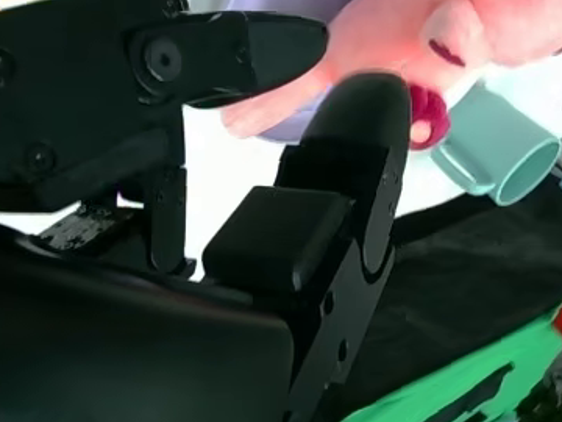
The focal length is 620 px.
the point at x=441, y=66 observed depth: 12 in
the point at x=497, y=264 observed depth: 39 in
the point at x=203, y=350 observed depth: 3 in
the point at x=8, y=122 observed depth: 3 in
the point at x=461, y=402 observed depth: 41 in
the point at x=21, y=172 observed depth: 3 in
